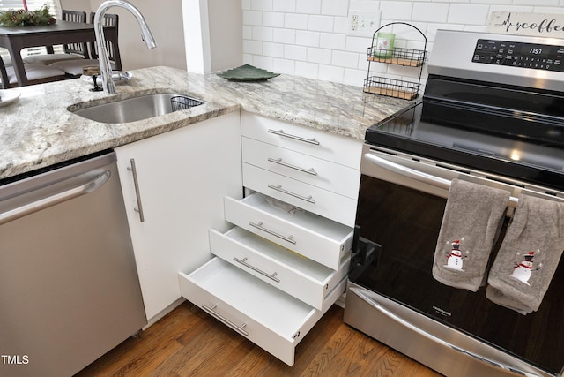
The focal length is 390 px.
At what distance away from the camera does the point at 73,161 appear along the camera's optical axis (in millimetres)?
1129

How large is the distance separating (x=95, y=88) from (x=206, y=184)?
67cm

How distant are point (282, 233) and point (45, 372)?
3.00 feet

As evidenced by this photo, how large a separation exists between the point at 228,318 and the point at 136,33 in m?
3.54

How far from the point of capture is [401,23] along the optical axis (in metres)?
1.68

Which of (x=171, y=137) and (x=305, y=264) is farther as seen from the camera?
(x=305, y=264)

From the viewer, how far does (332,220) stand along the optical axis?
1.64m

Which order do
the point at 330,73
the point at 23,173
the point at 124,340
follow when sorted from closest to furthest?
the point at 23,173, the point at 124,340, the point at 330,73

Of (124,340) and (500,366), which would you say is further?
(124,340)

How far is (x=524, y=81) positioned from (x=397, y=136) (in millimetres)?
562

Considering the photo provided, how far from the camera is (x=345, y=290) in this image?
163 cm

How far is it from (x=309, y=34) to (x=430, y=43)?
0.62 meters

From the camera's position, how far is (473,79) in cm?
146

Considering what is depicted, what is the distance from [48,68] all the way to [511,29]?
11.4 feet

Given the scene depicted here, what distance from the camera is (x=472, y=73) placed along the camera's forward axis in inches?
57.1

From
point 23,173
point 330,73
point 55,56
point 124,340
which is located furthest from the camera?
point 55,56

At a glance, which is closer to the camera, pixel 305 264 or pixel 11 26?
pixel 305 264

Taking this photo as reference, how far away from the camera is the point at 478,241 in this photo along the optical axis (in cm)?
109

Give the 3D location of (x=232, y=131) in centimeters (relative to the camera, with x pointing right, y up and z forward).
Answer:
(-21, 24, 165)

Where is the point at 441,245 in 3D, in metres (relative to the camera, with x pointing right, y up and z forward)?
(0.47, -0.17, 1.15)

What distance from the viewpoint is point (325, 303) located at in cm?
146

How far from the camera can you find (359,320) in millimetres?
1568

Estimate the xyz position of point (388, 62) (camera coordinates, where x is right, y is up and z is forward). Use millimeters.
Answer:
(455, 540, 1656)
